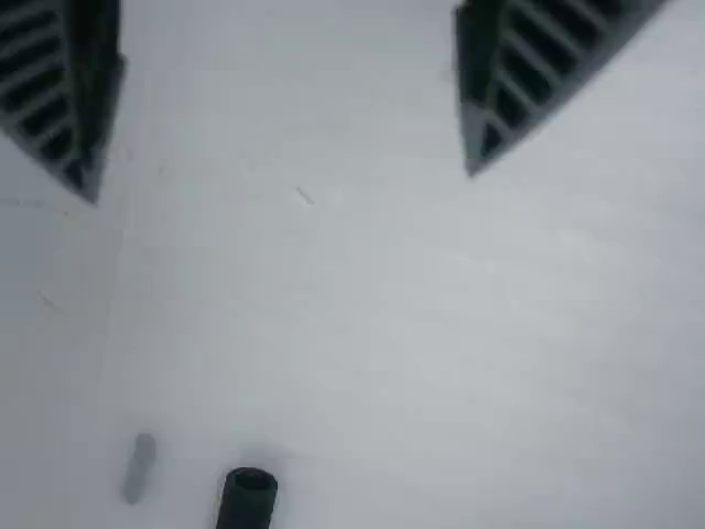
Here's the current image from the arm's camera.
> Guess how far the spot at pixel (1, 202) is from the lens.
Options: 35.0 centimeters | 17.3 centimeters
35.0 centimeters
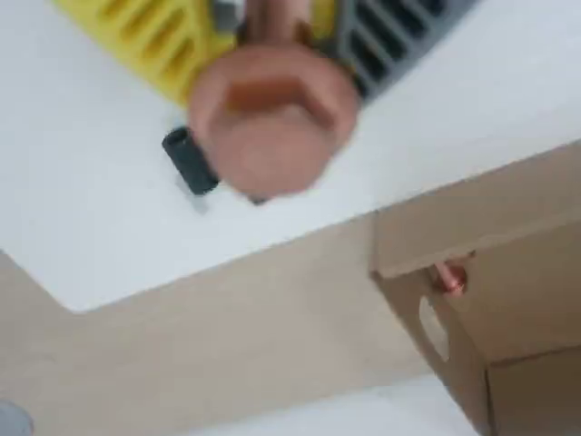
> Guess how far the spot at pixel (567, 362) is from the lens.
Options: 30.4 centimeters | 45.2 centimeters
30.4 centimeters
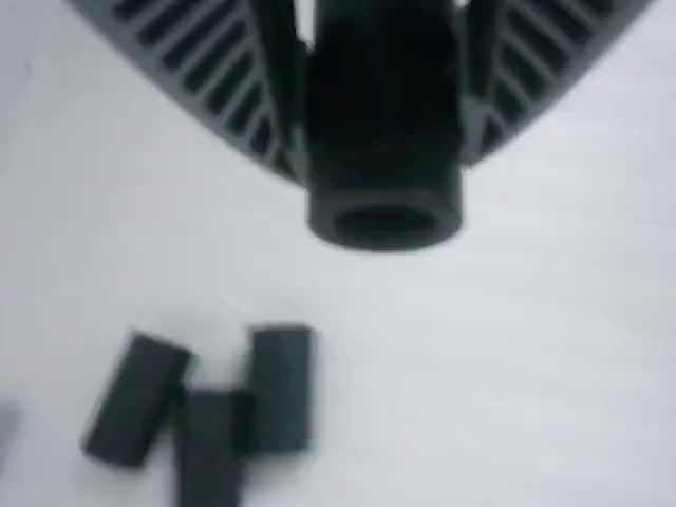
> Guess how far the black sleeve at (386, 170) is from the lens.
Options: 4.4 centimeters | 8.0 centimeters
8.0 centimeters
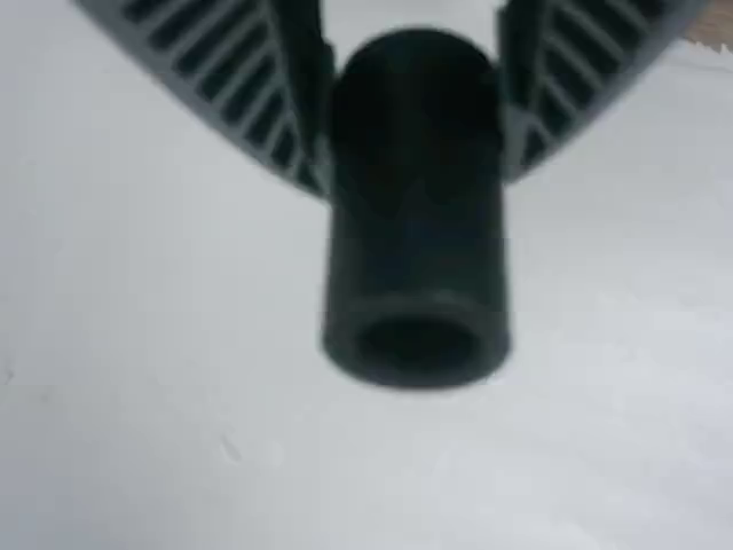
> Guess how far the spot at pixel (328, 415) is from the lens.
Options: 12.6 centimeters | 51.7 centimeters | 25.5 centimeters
25.5 centimeters
